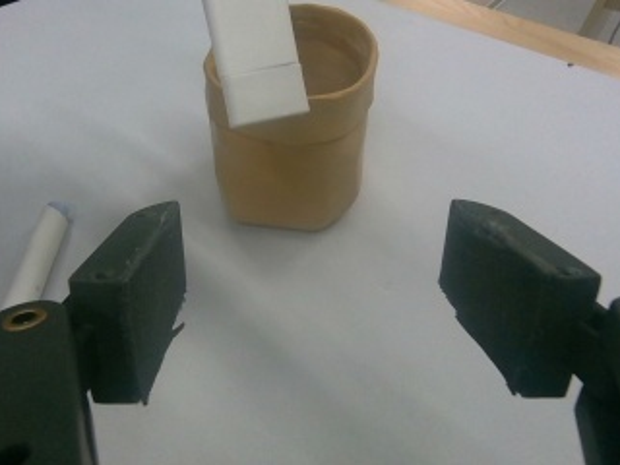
Please identify which of point (407, 299) and point (539, 442) is nearest the camera. Tell me briefly.
=> That's point (539, 442).
The tan bear-faced cup at pixel (291, 165) to point (376, 446), how far? Tell me briefly.
=> Somewhere around 0.105 m.
What's the depth to the tan bear-faced cup at pixel (291, 165)? Tell me briefly.
=> Roughly 0.164 m.
